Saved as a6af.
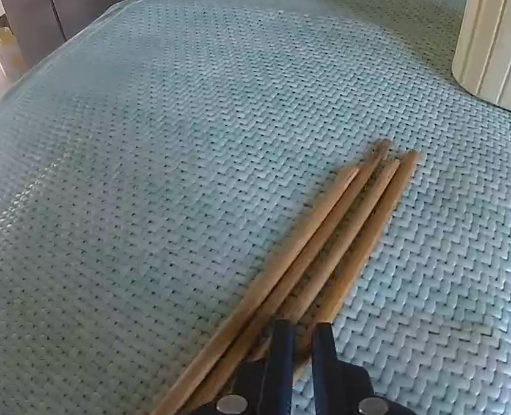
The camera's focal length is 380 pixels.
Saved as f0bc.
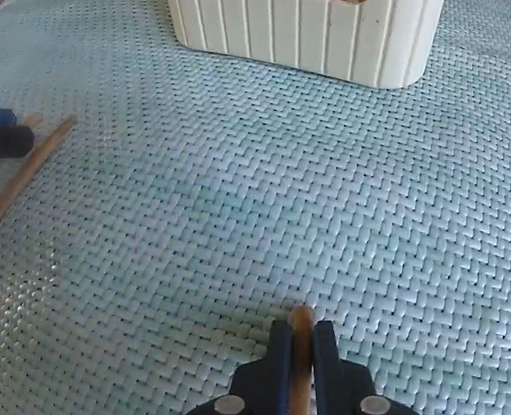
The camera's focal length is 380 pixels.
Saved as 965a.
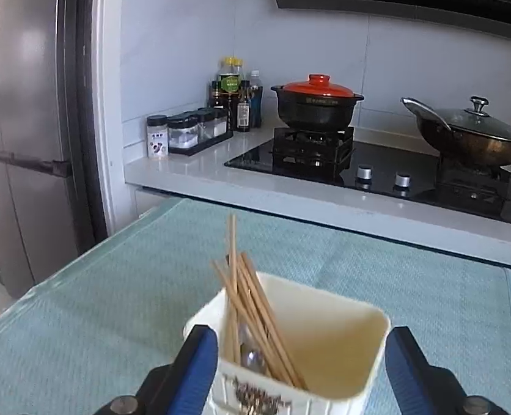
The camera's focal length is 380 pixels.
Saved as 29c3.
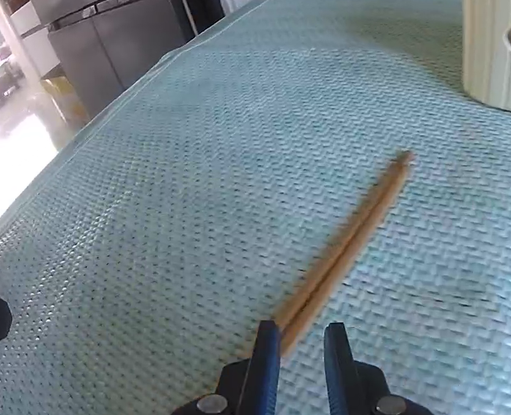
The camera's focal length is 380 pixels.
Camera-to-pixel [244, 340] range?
about 162 mm
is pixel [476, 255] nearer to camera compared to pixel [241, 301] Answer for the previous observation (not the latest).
no
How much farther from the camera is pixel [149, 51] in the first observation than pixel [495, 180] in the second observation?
130 mm
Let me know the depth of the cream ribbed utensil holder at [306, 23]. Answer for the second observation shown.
about 171 mm
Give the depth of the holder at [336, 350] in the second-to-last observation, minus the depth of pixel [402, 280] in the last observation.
201 mm
